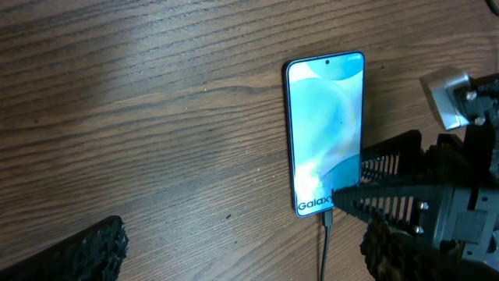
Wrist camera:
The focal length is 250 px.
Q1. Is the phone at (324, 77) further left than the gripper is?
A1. No

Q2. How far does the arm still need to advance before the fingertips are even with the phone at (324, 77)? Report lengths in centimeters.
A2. About 15.3 cm

